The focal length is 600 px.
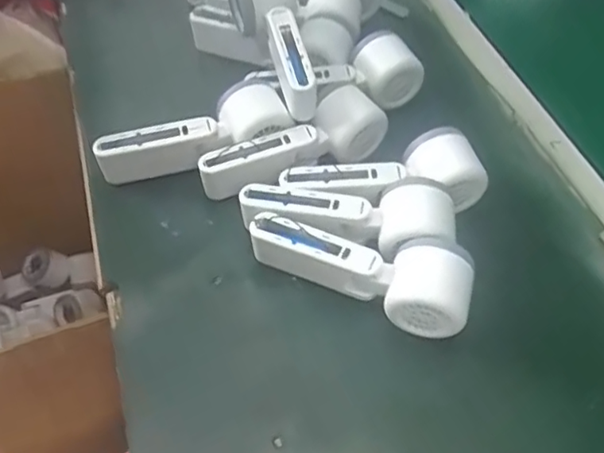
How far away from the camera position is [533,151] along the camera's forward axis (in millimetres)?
547

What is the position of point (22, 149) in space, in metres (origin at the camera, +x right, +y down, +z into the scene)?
(-0.377, -0.105, 0.806)

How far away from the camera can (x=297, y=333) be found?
0.448 m

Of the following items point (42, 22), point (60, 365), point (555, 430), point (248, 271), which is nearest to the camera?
point (555, 430)

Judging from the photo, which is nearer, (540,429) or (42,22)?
(540,429)

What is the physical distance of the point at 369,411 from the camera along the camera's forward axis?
416 millimetres

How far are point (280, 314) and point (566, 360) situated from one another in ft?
0.692

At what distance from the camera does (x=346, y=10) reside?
63.2cm

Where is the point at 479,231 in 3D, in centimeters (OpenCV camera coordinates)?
(14.3, 0.4, 48.1)

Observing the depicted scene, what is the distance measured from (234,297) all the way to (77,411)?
22.1 cm

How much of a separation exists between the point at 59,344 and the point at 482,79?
0.485m

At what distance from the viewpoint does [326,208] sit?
1.492 ft

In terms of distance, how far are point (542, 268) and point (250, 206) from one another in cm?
23.5

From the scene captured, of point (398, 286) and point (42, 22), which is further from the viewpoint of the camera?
point (42, 22)

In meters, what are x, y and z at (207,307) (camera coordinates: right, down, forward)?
(-0.071, 0.061, 0.449)

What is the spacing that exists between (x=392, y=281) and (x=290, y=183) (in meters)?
0.115

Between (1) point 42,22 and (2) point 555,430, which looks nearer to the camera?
(2) point 555,430

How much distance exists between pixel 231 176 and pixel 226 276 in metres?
0.085

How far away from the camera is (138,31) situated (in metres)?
0.803

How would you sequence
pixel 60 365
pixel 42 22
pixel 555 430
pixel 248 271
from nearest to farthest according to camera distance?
pixel 555 430
pixel 248 271
pixel 60 365
pixel 42 22

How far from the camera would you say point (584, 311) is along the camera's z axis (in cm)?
45.3

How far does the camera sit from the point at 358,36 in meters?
0.593

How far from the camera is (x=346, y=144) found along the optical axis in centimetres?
51.4
